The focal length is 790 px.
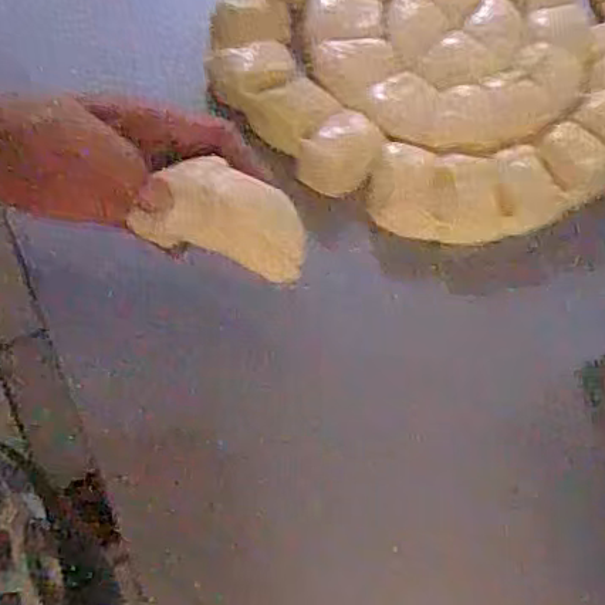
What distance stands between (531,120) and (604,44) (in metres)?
0.08

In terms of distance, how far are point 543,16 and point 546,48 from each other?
25mm

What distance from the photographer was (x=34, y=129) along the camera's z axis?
334 millimetres

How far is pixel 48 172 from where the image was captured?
1.135ft

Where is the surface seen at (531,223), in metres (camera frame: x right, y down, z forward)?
(0.135, -0.047, 0.471)

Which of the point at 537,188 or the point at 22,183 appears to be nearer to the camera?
the point at 22,183

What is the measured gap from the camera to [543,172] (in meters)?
0.47

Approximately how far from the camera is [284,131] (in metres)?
0.47

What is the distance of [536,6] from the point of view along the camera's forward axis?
0.51 metres

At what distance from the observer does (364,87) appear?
0.49 metres

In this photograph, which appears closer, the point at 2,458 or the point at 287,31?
the point at 2,458

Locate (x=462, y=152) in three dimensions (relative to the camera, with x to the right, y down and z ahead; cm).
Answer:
(9.5, -8.9, 47.4)

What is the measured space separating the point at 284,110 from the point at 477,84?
0.393ft

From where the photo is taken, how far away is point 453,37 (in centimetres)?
50.0

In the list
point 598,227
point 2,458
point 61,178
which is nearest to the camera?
point 61,178

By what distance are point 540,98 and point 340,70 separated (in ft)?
0.40

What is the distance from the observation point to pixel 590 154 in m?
0.47

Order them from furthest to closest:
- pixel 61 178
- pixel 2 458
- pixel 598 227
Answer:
pixel 598 227 → pixel 2 458 → pixel 61 178

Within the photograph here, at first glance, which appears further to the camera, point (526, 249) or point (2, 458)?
point (526, 249)

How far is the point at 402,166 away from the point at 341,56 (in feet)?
0.28

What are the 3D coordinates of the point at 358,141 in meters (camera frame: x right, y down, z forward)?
(0.034, -0.098, 0.478)

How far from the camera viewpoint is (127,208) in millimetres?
351

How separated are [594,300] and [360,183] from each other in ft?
0.49
